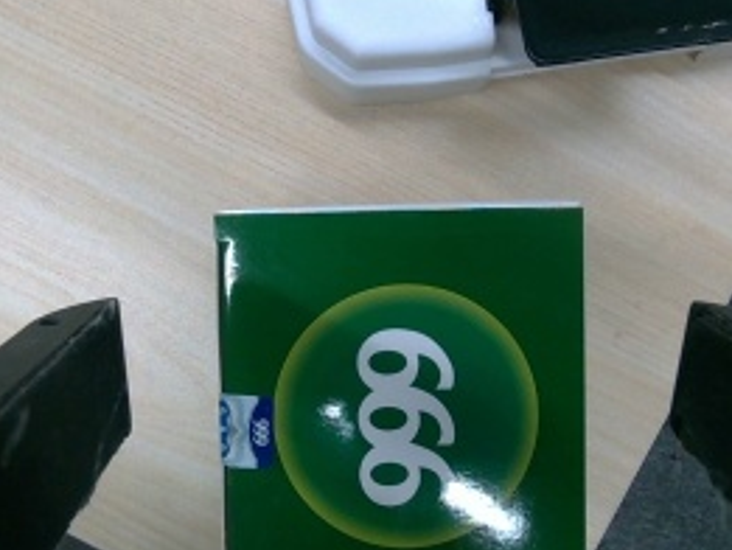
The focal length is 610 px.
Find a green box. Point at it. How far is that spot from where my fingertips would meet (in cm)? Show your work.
Where the fingertips would meet: pixel (392, 318), depth ~ 11.2 cm
Green box: pixel (405, 310), depth ~ 12.3 cm
Forward = object depth - fingertip depth = 12.3 - 11.2 = 1.1 cm
Right of the fingertips ~ 0.3 cm
Down from the fingertips ~ -0.1 cm
Straight-line distance = sqrt(forward**2 + right**2 + down**2) = sqrt(1.1**2 + 0.3**2 + (-0.1)**2) = 1.1 cm
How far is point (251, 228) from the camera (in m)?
0.12
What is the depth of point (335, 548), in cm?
12.4
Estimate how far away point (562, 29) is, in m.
0.15
